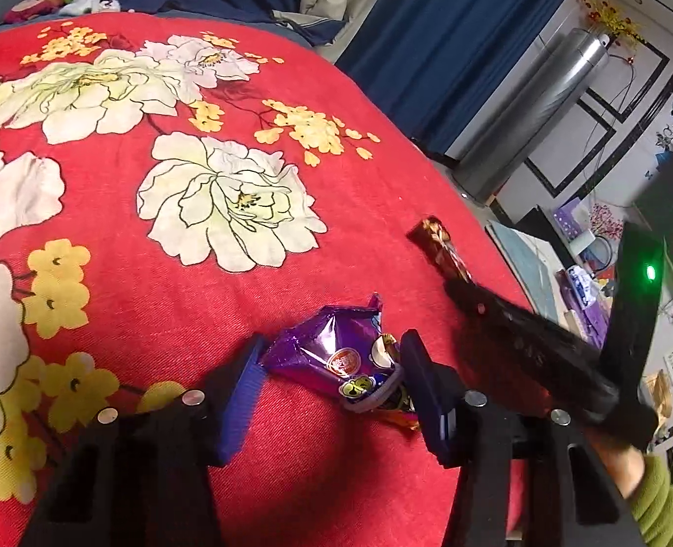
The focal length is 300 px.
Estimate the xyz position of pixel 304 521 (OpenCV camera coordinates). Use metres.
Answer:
(-0.011, 0.086, 0.078)

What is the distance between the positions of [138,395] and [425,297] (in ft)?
0.55

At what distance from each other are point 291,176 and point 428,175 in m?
0.18

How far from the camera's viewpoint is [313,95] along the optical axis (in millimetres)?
298

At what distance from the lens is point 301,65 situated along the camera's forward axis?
13.97 inches

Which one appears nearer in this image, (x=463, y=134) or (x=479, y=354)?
(x=479, y=354)

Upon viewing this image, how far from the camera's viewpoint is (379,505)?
93 millimetres

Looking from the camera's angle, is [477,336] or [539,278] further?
[539,278]

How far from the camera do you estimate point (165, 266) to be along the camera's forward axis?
0.361 feet

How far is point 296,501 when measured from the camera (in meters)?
0.08

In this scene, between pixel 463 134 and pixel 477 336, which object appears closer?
pixel 477 336

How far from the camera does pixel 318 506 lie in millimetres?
84

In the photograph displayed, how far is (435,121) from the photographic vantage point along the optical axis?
1908 millimetres

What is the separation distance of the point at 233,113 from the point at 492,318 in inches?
9.31

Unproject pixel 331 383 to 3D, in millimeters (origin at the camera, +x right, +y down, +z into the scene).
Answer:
(-2, 40, 106)

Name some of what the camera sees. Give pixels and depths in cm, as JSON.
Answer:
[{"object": "bar", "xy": [440, 246], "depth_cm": 22.0}, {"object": "purple snack wrapper", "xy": [332, 344], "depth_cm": 10.9}, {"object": "red floral bedspread", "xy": [184, 290], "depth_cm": 11.0}]

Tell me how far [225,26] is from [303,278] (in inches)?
18.59

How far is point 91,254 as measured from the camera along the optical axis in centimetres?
9.3
